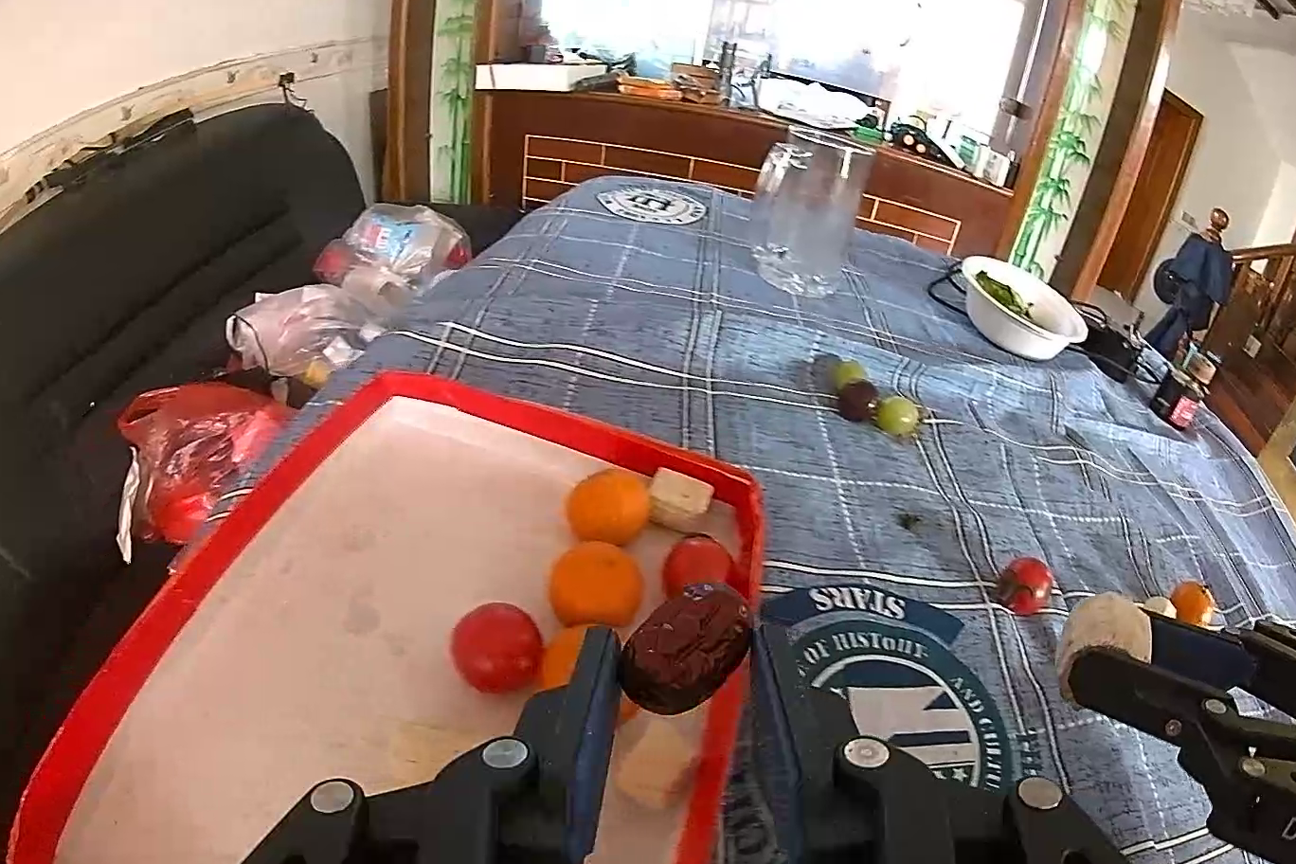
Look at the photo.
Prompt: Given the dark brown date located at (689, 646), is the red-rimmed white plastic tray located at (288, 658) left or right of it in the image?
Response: Left.

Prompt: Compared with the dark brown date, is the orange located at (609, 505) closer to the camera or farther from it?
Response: Farther.

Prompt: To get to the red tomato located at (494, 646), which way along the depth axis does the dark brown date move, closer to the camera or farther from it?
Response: Farther.

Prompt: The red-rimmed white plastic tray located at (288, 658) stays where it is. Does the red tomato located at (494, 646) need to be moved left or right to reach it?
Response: Left.

